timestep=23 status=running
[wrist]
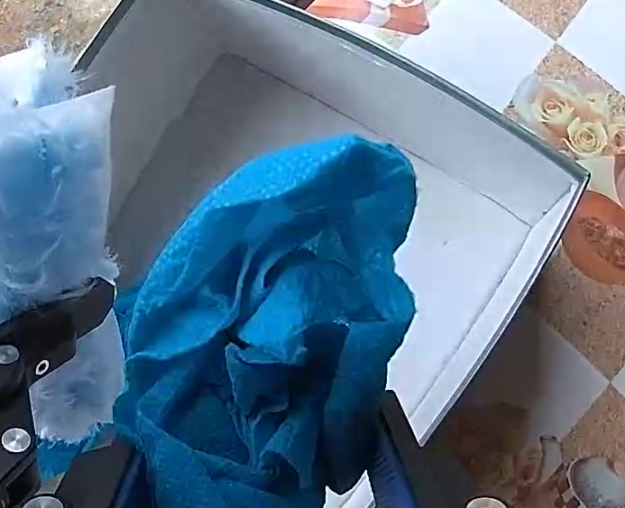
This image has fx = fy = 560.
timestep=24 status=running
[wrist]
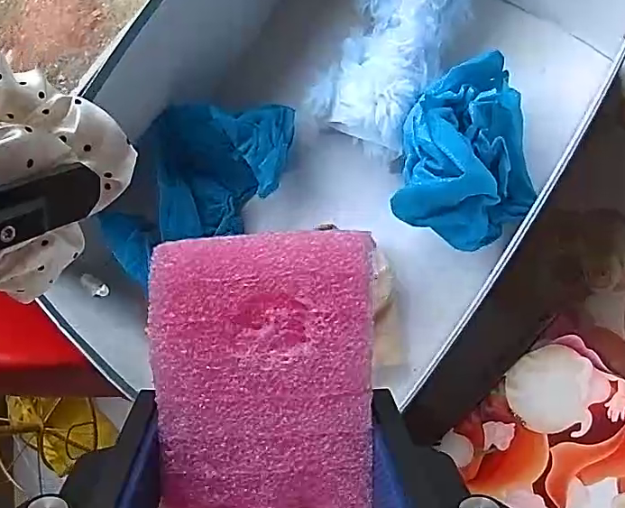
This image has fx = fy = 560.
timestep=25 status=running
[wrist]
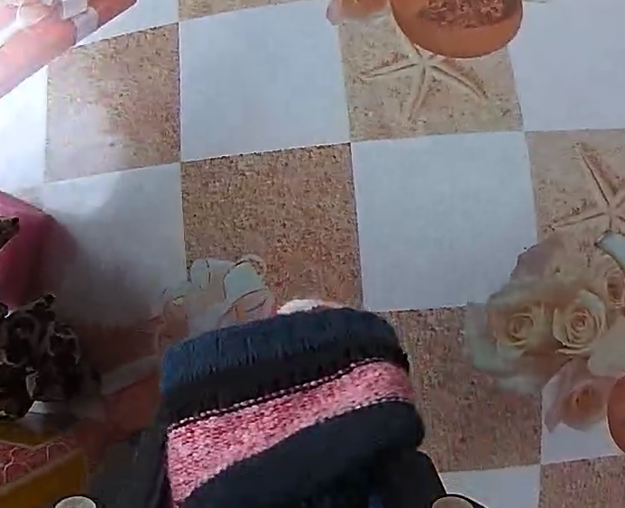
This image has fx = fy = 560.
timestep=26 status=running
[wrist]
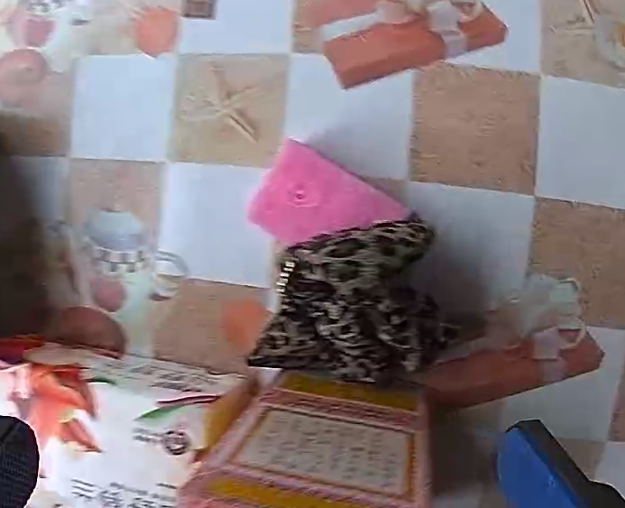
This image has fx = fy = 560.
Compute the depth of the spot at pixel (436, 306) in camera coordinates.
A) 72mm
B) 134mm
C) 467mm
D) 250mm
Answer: D
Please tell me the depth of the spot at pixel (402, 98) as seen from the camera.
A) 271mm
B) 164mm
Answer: A
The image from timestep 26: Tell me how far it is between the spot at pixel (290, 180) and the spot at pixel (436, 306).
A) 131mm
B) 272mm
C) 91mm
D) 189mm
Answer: C
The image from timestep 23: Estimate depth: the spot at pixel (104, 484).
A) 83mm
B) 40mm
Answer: A
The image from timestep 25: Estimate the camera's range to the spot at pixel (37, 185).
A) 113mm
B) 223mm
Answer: B
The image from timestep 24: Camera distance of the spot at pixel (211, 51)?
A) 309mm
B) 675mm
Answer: A
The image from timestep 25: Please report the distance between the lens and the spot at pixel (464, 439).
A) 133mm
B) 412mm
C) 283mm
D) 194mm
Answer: D
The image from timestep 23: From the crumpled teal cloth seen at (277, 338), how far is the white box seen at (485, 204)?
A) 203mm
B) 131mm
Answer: A
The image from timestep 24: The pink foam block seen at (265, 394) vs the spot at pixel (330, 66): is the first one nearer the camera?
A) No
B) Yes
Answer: B
